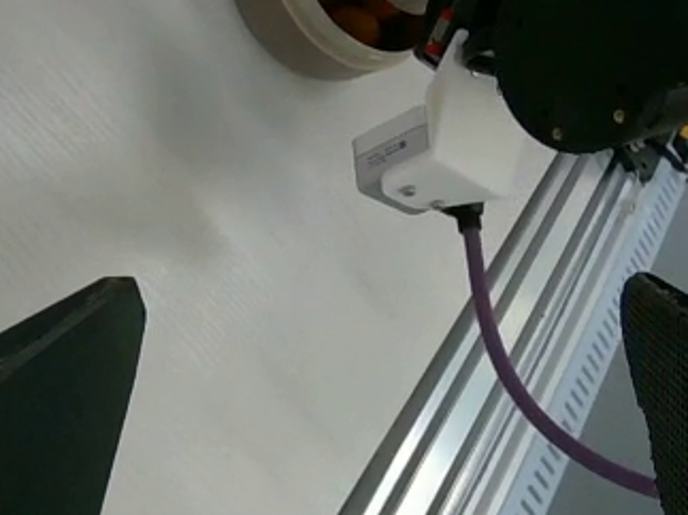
(1) whats closer to the camera the point at <299, 137> or the point at <682, 509>
Solution: point at <682, 509>
(2) Compared with the point at <674, 418>, is the point at <277, 220> closer to the camera?
Solution: No.
(3) Give me the depth of the point at <463, 101>. Report lengths in cm.
Solution: 30.6
(4) Find the real distance, not the image one, between the point at <211, 428> and the point at <682, 509>. Report lengths in cm.
Solution: 30.5
(5) Compute the depth of the point at <561, 456> in camera coordinates. Report lengths in cm.
Solution: 56.8
(6) Where along the depth axis is the point at <211, 428>, counting from the camera, in cm?
Solution: 40.2
